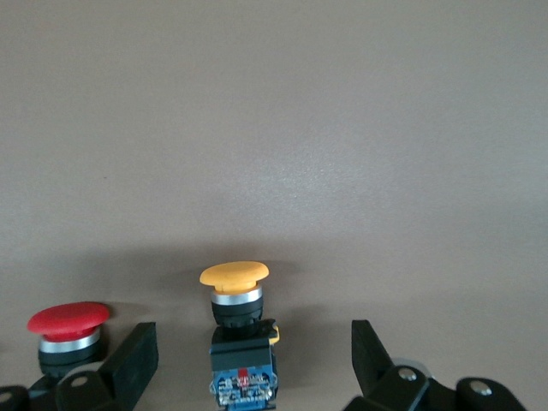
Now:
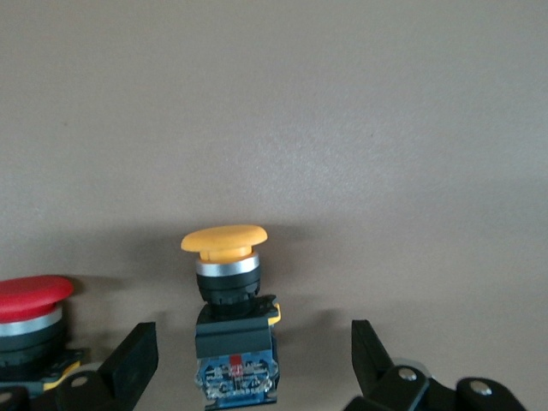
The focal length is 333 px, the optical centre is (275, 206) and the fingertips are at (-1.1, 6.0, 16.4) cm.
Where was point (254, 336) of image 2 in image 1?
[258, 353]
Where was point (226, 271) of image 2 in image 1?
[236, 301]
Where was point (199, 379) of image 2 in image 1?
[213, 389]
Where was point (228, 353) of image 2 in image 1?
[237, 367]
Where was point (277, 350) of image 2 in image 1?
[277, 365]
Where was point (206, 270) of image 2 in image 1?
[220, 299]
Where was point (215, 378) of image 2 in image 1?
[226, 388]
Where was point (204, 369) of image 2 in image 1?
[217, 380]
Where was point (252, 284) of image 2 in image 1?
[256, 311]
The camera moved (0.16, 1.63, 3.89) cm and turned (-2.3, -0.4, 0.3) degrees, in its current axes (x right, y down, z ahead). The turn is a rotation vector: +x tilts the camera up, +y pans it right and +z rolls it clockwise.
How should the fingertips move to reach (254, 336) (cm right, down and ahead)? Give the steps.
In image 1: (258, 353)
Lens distortion: small
With the camera's turn undone = (258, 353) rotated by (2.3, 0.4, -0.3) degrees = (261, 337)
Parallax in x = 261 − 254 = 7 px, too small to triangulate
Depth by eye ≈ 15.0 cm
Right of the camera = (x − centre x) × depth / focal length = (254 − 275) × 15.0 / 333 = -0.9 cm
Down from the camera = (y − centre y) × depth / focal length = (336 − 206) × 15.0 / 333 = 5.9 cm
Offset = (right, down, depth) − fingertips = (-0.9, 5.9, 15.0) − (-1.1, 6.0, 16.4) = (0.2, -0.1, -1.4) cm
Between the fingers? yes
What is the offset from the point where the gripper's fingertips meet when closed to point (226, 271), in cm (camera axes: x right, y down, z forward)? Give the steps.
In image 1: (236, 301)
Lens distortion: small
With the camera's turn undone = (236, 301) rotated by (2.3, 0.4, -0.3) degrees = (239, 287)
Parallax in y = 287 − 271 = 16 px
Pixels from centre = 287 − 206 = 81 px
Depth = (focal length × move down − pixels from centre × move ahead) / parallax = (333 × 1.63 − 81 × 3.89) / 16 = (542.79 − 315.09) / 16 = 227.7 / 16 = 14.2 cm
Right of the camera = (x − centre x) × depth / focal length = (226 − 275) × 14.2 / 333 = -2.1 cm
Down from the camera = (y − centre y) × depth / focal length = (271 − 206) × 14.2 / 333 = 2.8 cm
Offset = (right, down, depth) − fingertips = (-2.1, 2.8, 14.2) − (-1.1, 6.0, 16.4) = (-1.0, -3.2, -2.2) cm
Between the fingers? no
